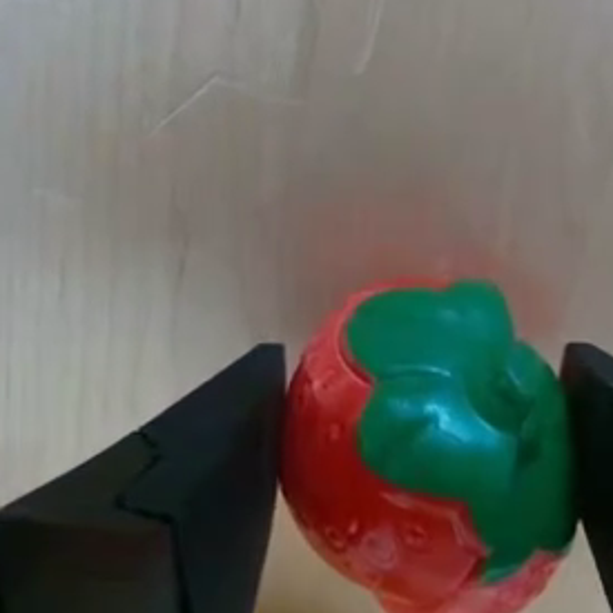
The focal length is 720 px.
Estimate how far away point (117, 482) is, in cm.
6.4
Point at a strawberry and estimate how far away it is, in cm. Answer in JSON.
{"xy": [424, 473], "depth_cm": 8.4}
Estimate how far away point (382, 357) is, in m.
0.09
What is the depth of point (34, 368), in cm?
11.6
